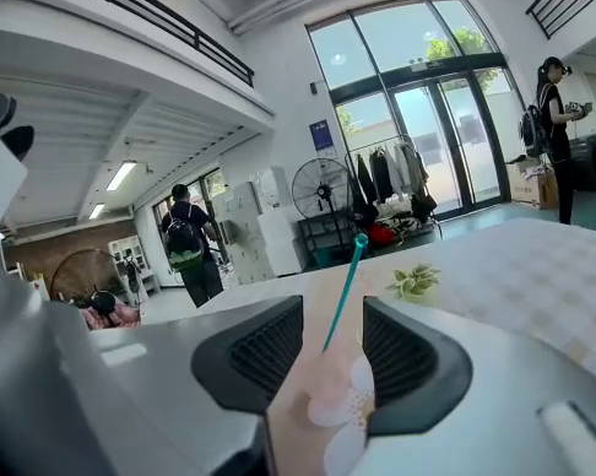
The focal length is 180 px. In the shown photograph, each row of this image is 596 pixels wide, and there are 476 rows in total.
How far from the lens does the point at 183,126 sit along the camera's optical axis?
92.87 inches

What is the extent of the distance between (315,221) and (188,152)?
2915mm

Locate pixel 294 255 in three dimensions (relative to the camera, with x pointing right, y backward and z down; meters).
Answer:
(-0.048, -2.770, 0.264)

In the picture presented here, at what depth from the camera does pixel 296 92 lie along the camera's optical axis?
255.5 cm

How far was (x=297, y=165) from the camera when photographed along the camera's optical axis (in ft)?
9.481

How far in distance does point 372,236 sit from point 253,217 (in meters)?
1.873

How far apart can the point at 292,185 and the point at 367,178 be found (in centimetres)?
117.6

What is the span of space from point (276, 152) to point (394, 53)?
109.97 inches

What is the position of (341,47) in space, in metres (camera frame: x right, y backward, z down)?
(0.631, -2.200, -3.416)

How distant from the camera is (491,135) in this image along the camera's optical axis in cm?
171.7

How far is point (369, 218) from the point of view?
98.29 inches

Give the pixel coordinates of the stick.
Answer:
(343,295)

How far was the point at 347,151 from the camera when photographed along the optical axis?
262.8 centimetres

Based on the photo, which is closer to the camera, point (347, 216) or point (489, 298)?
point (489, 298)

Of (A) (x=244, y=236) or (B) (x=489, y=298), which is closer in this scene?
(B) (x=489, y=298)

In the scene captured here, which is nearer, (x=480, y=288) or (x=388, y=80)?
(x=480, y=288)

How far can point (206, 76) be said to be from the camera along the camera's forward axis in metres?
1.500

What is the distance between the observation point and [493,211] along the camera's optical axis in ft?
6.333
